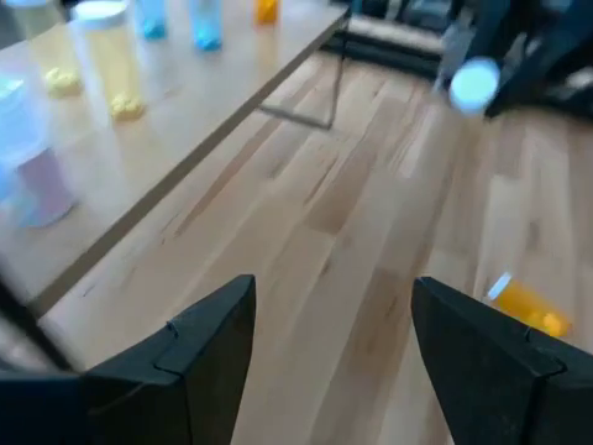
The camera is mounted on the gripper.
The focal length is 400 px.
If this photo were printed as a transparency, would the yellow bottle at pixel <518, 302> appear on the left or right when viewed face-down? Format: JSON
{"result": "left"}
If the small bottle at pixel <40, 20> were pushed toward the left edge of the photo, would it get horizontally farther from the yellow bottle at pixel <518, 302>? Format: JSON
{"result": "yes"}
Right or left: which direction should I push the small bottle at pixel <40, 20> to widen its gap from the photo's centre line? Format: JSON
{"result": "left"}
